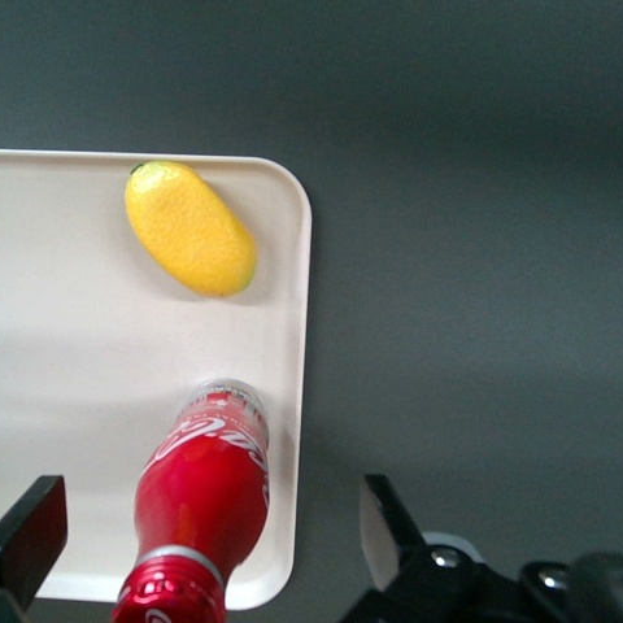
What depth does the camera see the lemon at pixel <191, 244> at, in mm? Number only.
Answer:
251
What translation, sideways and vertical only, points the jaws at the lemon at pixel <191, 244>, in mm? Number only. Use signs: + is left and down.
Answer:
[15, -74]
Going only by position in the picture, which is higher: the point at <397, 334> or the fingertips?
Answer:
the point at <397, 334>
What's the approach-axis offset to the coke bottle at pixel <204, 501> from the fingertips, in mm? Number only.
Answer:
5
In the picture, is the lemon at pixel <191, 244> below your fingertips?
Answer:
no
